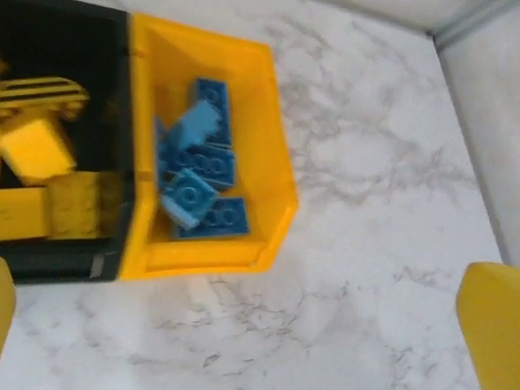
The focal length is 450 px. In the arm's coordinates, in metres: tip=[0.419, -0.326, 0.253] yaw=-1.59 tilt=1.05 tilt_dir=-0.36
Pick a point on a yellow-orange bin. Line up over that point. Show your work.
Yellow-orange bin: at (209, 257)
Where the gripper would land: (39, 326)
Offset right in the image ≈ 0.100 m
Offset up in the image ≈ 0.050 m
Image right, in the arm's axes = (cos(yaw), sin(yaw)) = (cos(-1.59), sin(-1.59)) = (-0.019, -1.000)
Image up, in the arm's axes = (-sin(yaw), cos(yaw)) = (1.000, -0.019)
Move = offset right * image right + offset up * image up = 0.100 * (-0.019, -1.000) + 0.050 * (1.000, -0.019) = (0.048, -0.101) m
New position = tip + move = (0.419, -0.326) + (0.048, -0.101) = (0.467, -0.427) m
Length of the move = sqrt(0.048^2 + (-0.101)^2) = 0.112 m
Already lined up (within 0.02 m)? 0.112 >= 0.02, so no
